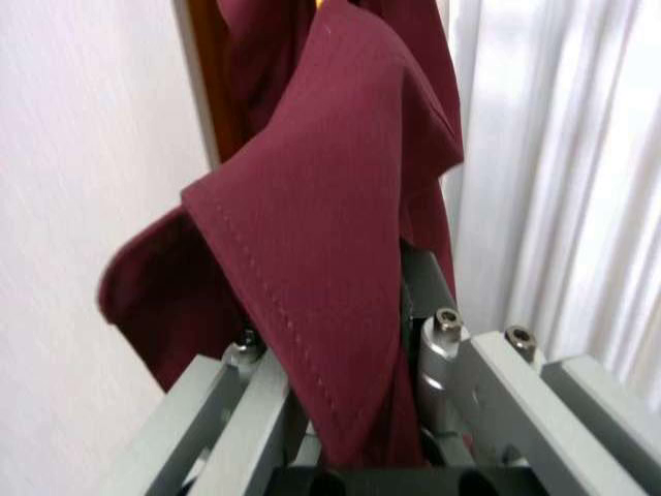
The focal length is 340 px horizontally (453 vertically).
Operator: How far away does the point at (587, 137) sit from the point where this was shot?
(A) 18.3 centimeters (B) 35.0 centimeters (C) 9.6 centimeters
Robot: B
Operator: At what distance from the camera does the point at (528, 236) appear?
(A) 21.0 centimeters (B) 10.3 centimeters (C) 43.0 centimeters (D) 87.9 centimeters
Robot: C
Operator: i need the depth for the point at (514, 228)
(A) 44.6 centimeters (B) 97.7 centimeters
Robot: A
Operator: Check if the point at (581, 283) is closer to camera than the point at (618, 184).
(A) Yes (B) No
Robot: B
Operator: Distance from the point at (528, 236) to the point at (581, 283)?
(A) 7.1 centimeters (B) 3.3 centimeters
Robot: A
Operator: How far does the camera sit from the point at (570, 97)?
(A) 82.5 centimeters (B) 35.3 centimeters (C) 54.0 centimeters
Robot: B
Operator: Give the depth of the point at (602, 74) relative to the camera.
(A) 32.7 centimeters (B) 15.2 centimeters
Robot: A
